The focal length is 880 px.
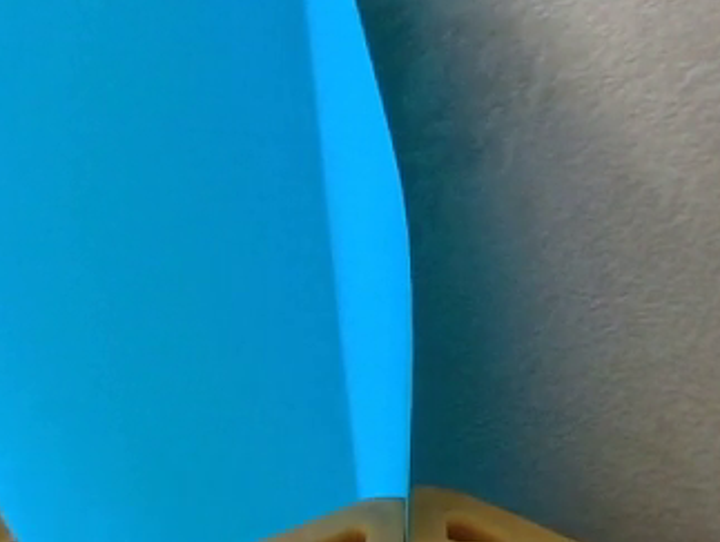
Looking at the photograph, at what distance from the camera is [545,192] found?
0.298 ft

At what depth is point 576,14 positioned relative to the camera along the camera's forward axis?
0.273ft

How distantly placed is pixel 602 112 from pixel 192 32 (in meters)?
0.05

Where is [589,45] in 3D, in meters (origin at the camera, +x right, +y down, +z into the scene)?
(0.022, -0.022, 0.083)

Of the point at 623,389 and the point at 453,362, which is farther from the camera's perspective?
the point at 453,362

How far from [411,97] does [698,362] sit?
0.05 meters

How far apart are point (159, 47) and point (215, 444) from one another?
0.05 meters

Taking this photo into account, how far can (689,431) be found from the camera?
81 millimetres

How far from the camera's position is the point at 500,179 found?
97 mm

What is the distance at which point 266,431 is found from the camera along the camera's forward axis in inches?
4.69

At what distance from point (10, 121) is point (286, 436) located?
5.3 cm

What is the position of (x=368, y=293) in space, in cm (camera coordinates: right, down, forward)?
(0.1, 0.3, 11.1)

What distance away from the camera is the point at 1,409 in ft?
0.40

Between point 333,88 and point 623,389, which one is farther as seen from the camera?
point 333,88

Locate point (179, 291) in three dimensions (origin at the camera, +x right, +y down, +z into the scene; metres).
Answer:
(-0.023, 0.002, 0.115)

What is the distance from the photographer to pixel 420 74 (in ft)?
0.34

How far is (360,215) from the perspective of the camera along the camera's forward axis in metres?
0.11

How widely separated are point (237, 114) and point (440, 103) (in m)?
0.03

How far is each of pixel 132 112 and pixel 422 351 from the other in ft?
0.15

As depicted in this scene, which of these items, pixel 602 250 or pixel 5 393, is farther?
pixel 5 393

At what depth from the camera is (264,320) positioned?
11.6 cm
